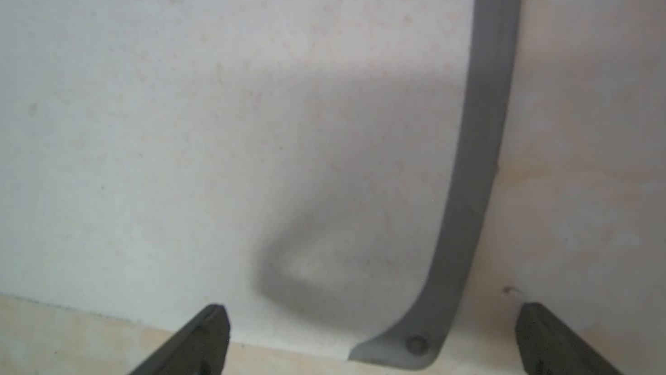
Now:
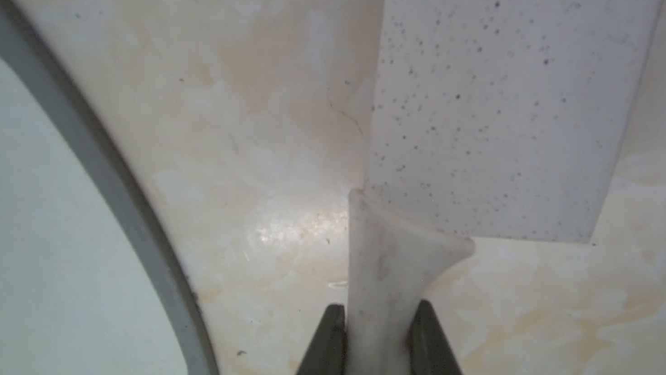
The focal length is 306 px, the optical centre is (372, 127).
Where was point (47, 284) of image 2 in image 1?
[256, 87]
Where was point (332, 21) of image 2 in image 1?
out of view
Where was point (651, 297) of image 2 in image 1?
out of view
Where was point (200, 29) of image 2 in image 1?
out of view
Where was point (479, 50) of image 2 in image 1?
out of view
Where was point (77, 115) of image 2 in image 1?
out of view
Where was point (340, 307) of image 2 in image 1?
moved
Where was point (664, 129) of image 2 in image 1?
out of view
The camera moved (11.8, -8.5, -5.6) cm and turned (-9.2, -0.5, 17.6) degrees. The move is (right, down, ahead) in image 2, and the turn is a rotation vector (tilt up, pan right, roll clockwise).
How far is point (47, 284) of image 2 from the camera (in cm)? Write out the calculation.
Match in image 1: (256, 87)
Lens distortion: small, but non-square pixels can throw off triangulation
Depth ~ 14.6 cm
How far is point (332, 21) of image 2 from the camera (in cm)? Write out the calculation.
Match in image 1: out of view, so can't triangulate
Depth ~ 9.2 cm
